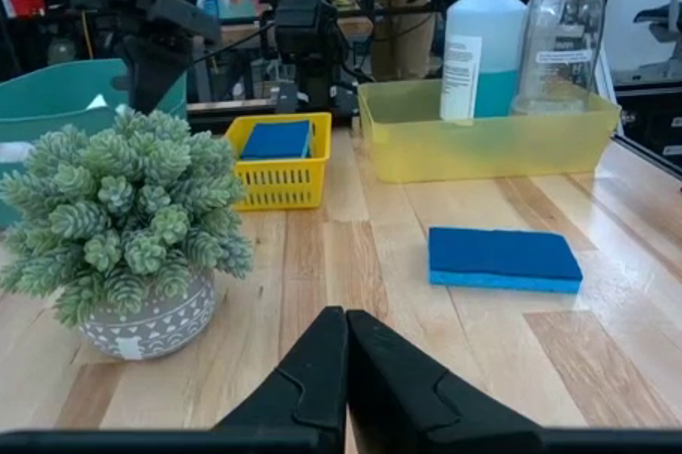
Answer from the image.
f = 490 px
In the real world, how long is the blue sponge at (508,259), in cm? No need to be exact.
My estimate is 10 cm.
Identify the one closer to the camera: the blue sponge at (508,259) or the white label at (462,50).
Looks like the blue sponge.
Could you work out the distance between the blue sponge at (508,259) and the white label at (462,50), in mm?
Estimated: 296 mm.
